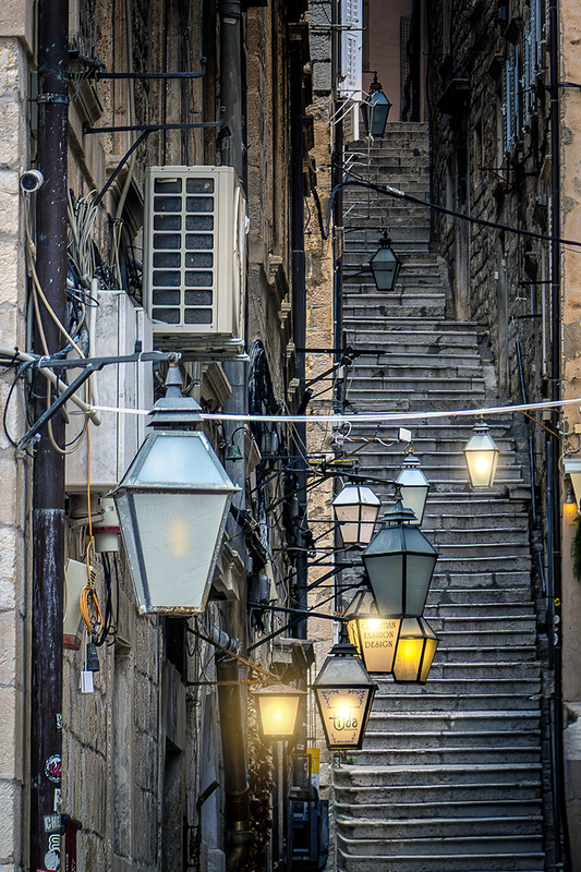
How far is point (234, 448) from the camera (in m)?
17.948
